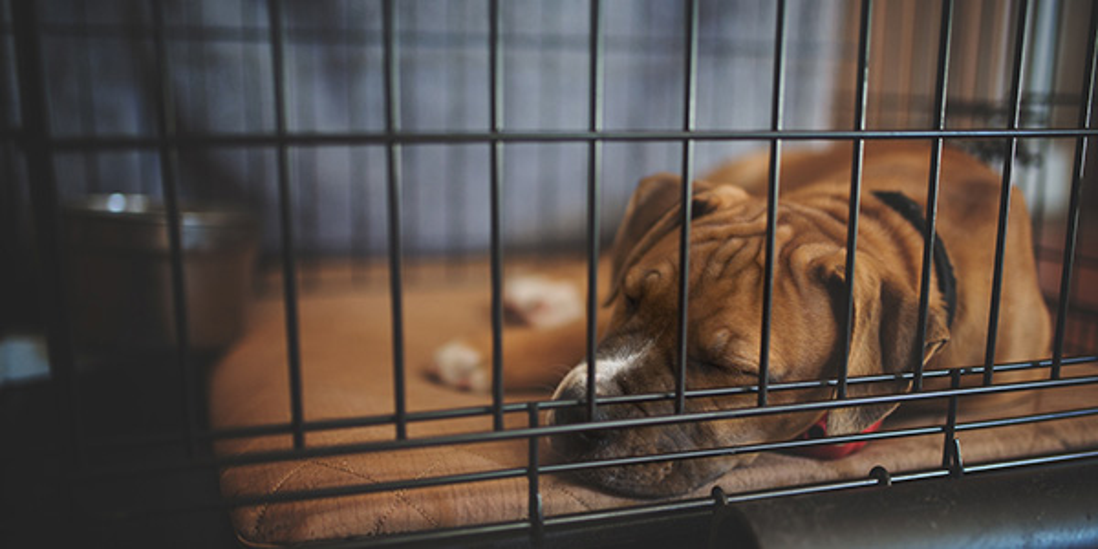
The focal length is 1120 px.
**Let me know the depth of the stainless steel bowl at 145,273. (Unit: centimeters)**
Roughly 100.8 centimeters.

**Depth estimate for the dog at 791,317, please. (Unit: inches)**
Roughly 25.0 inches.

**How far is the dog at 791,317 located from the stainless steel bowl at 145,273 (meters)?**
Roughly 0.627 meters.

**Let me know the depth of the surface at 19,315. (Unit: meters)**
Roughly 1.214 meters.

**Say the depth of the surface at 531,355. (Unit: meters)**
Roughly 0.883 meters.

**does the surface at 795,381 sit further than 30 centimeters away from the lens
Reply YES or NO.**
YES.

